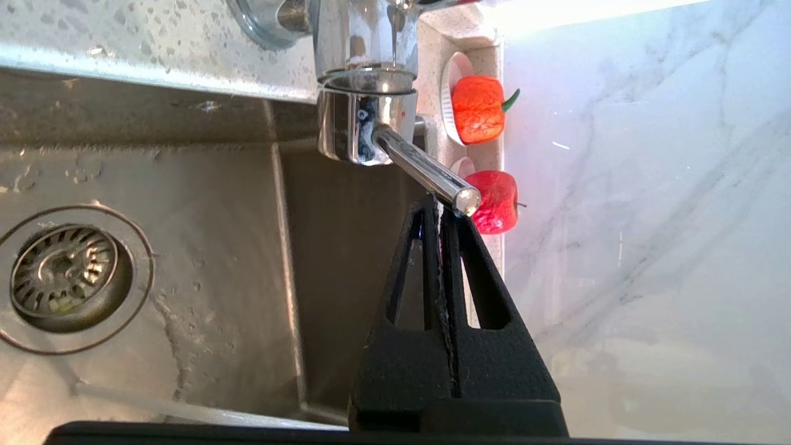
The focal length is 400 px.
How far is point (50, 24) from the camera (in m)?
0.132
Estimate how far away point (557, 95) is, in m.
0.506
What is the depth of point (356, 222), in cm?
50.6
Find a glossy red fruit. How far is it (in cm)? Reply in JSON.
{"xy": [495, 217], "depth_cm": 46.8}
